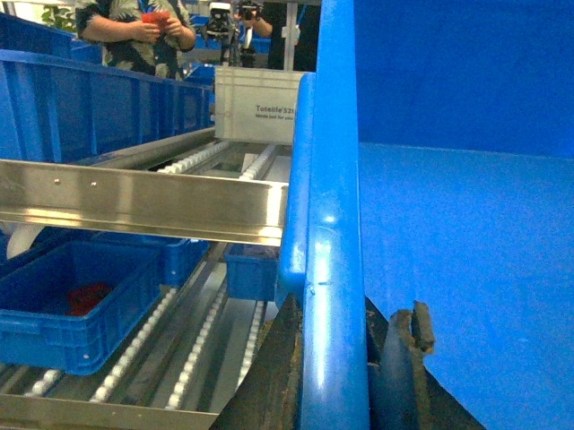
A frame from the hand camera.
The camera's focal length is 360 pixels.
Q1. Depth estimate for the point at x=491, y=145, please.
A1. 305 mm

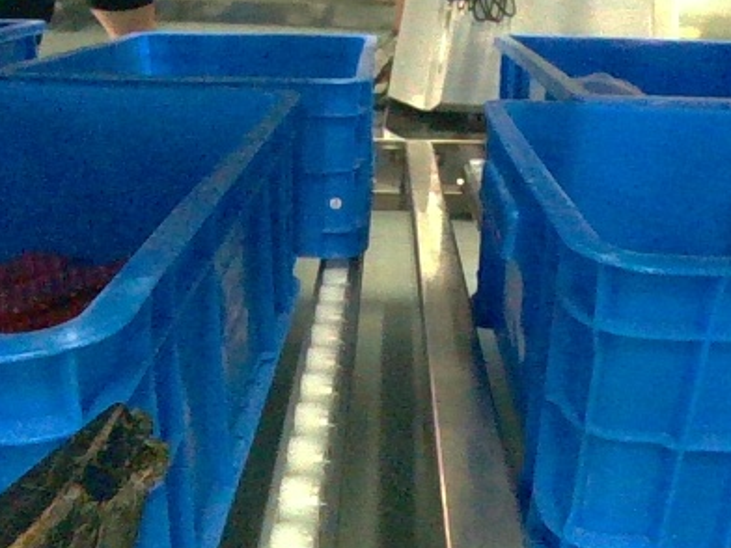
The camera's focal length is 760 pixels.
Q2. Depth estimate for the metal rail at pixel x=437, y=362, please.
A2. 504 mm

